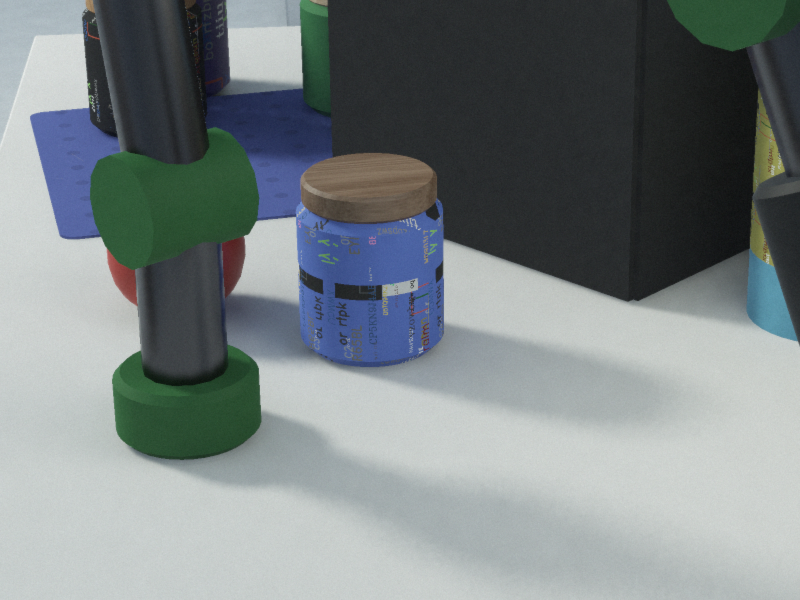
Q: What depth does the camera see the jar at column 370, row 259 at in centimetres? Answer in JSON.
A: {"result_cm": 108}
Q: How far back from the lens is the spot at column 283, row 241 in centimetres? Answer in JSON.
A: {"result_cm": 129}
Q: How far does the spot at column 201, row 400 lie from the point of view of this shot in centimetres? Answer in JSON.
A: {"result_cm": 101}
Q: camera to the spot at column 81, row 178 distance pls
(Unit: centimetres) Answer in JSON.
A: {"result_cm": 139}
